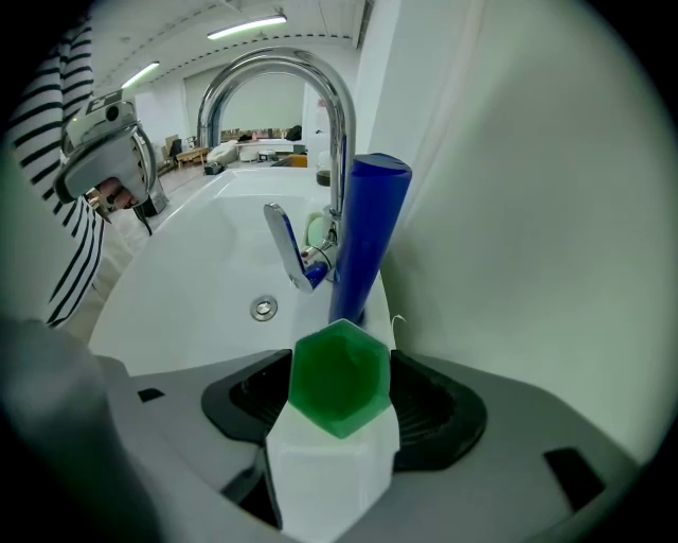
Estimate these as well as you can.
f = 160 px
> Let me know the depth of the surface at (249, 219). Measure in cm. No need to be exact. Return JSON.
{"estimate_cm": 47}
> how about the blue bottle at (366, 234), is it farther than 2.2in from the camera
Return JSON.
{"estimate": true}
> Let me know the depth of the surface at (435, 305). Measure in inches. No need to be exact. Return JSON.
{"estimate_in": 11}
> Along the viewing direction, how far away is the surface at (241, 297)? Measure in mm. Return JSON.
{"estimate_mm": 360}
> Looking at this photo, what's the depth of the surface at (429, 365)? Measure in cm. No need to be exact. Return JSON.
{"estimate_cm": 7}
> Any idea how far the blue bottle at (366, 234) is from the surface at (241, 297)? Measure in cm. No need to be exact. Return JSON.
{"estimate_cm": 39}
